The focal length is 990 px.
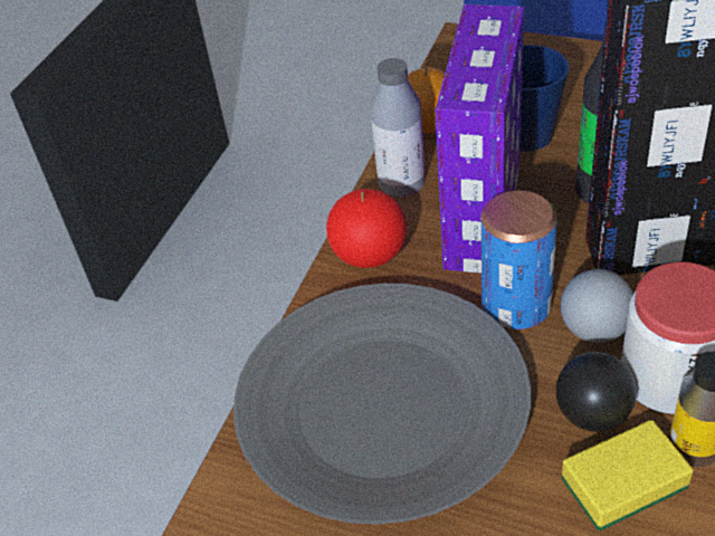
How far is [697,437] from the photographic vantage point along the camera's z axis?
777mm

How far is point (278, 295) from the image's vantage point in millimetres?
2271

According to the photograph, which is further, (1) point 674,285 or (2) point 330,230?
(2) point 330,230

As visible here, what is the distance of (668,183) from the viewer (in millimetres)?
879

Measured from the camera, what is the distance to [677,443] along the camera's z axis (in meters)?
0.800

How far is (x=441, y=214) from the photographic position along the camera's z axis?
3.070 ft

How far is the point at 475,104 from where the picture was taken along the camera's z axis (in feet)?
2.782

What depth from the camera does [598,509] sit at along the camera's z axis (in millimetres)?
758

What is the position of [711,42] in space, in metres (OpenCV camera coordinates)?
(0.280, -0.178, 0.775)

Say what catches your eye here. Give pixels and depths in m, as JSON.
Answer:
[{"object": "bottle", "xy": [397, 131], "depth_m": 1.009}, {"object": "ball", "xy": [596, 391], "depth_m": 0.794}, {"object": "can", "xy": [517, 258], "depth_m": 0.853}, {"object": "sponge", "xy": [626, 475], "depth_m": 0.775}]

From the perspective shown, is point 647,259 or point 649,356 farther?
point 647,259

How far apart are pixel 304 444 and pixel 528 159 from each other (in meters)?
0.436

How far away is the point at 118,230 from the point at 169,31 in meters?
0.471

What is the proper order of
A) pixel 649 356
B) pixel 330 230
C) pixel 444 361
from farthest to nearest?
pixel 330 230 > pixel 444 361 > pixel 649 356

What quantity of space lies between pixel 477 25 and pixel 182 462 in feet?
4.246

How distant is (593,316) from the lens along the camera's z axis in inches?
33.93

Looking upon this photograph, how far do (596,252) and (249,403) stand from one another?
36.3cm

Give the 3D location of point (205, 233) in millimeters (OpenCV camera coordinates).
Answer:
(-373, -83, 2440)
